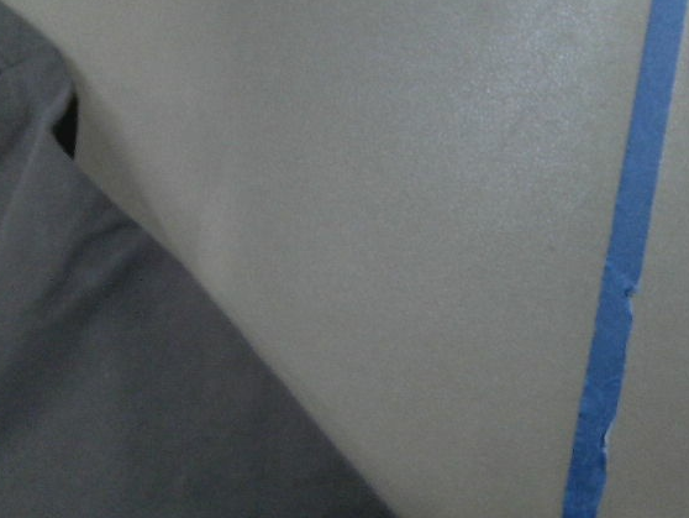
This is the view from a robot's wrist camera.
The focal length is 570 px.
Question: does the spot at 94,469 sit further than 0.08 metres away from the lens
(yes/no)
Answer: Yes.

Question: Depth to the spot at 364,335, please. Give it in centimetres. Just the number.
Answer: 16.2

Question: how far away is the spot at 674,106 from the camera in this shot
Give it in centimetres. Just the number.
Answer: 16.2

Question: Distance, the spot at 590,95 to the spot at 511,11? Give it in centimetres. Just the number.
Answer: 3.5

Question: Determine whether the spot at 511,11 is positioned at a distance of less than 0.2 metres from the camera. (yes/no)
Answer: Yes.

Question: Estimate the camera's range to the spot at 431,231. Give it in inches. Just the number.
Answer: 6.5

